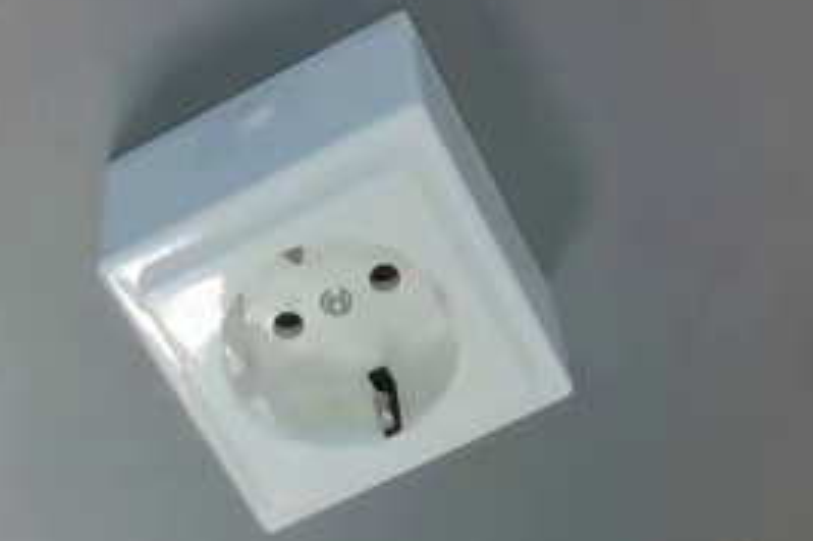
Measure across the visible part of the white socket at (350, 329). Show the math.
True size ≈ 7.2 cm
Opposite edges: (232, 102), (419, 463)
Size in pixels = sqrt((419 - 232)^2 + (463 - 102)^2) = 407 px
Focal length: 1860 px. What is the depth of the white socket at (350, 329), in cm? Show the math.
Distance = focal length * true size / size in pixels = 1860 * 7.2 / 407 = 32.9 cm
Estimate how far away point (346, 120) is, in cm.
30.1
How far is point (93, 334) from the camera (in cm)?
36.0
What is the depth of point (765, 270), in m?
0.358
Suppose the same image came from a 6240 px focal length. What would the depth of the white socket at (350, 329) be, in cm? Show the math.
Distance = focal length * true size / size in pixels = 6240 * 7.2 / 407 = 110.4 cm
